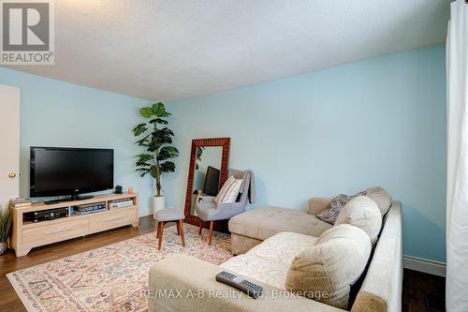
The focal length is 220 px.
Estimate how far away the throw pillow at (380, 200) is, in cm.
196.0
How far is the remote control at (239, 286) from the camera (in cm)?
92.7
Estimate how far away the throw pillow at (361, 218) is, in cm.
130.4
